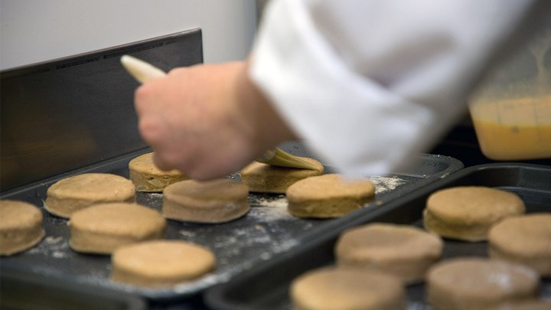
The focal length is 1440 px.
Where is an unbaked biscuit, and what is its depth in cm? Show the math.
Location: (390, 249)
Opposite edges: (335, 245), (441, 253)
Span in the image = √((441 − 335)² + (253 − 245)²) = 106 px
True span ≈ 7.1 cm
Depth = focal length × true span / span in the image = 1440 × 7.1 / 106 = 96.5 cm
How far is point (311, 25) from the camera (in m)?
0.853
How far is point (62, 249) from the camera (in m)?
1.028
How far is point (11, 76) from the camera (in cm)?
112.3
